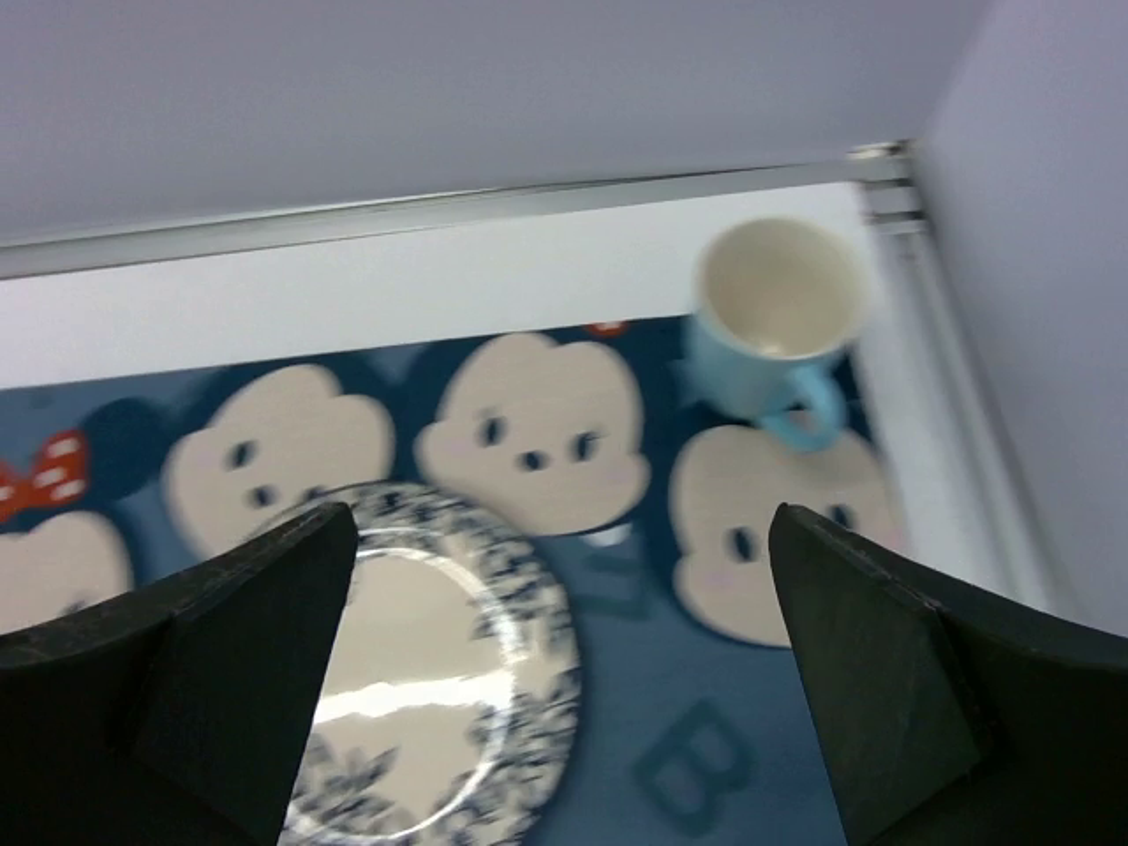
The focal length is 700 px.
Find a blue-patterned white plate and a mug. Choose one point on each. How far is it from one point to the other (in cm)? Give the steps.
Blue-patterned white plate: pixel (445, 723), depth ≈ 35.7 cm
Mug: pixel (772, 325), depth ≈ 39.3 cm
Difference across the image ≈ 27.7 cm
Depth difference = 39.3 − 35.7 = 3.6 cm
Total distance = √(difference across the image² + depth difference²) = √(27.7² + 3.6²) = 27.9 cm
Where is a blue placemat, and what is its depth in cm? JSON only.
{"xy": [566, 427], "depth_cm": 42.1}
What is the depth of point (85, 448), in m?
0.45
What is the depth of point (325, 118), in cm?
43.8
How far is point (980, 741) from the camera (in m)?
0.07
